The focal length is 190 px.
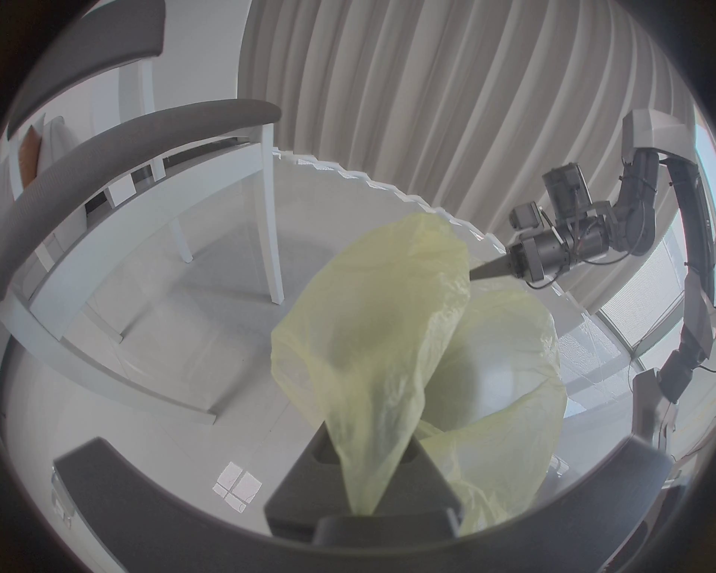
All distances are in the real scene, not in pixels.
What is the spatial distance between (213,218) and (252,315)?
0.534 metres

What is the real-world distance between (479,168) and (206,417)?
1470 mm

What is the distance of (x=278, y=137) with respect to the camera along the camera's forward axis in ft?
4.049

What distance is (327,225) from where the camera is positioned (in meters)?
0.787

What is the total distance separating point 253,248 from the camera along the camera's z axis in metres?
0.612

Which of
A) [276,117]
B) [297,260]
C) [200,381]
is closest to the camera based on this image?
[276,117]

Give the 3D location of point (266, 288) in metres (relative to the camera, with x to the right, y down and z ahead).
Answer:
(-0.266, 0.004, 0.524)

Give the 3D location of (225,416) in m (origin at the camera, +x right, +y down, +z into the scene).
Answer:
(-0.272, 0.264, 0.300)

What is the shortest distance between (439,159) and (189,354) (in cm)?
142.8

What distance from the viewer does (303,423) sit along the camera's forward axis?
0.336 m

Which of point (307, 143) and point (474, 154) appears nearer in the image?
point (474, 154)

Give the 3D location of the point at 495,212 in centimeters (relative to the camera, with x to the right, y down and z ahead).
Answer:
(82.9, -45.8, 98.1)

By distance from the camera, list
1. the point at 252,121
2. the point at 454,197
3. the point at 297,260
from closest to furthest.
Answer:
the point at 252,121, the point at 297,260, the point at 454,197

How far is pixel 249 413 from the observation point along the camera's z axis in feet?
1.048

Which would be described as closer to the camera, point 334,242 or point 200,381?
point 200,381

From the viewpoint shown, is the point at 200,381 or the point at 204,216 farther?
the point at 204,216

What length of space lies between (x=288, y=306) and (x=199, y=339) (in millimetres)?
252

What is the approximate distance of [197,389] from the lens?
0.313m

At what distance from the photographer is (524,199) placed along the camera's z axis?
872mm

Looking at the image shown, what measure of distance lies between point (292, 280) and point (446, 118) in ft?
3.877

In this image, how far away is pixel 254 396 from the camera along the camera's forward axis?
345 millimetres

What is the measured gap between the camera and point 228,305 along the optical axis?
0.459 meters

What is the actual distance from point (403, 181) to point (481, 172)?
1.613 ft
